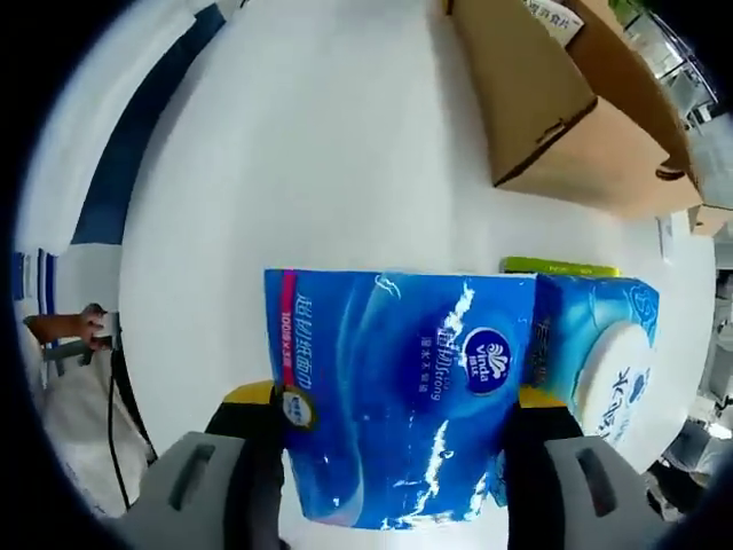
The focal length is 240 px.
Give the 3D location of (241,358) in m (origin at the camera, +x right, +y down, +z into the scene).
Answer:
(-0.089, 0.050, 0.128)

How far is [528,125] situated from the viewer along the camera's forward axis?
7.7 cm

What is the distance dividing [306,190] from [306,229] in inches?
0.93

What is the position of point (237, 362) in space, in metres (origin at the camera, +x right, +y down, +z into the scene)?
(-0.092, 0.053, 0.128)

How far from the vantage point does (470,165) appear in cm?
12.9

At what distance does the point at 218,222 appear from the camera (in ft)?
0.42

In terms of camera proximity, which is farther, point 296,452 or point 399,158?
point 399,158

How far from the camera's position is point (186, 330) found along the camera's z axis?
12.8cm

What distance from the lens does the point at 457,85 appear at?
0.13 m

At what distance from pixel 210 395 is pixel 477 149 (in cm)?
25.0

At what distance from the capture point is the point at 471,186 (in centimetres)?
12.9

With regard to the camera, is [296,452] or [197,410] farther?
[197,410]

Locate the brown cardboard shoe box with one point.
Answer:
(550, 97)

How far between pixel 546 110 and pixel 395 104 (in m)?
0.10

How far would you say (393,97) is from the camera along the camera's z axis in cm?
12.9

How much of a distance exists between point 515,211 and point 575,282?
65 millimetres

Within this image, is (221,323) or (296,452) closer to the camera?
(296,452)

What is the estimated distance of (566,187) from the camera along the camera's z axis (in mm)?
104
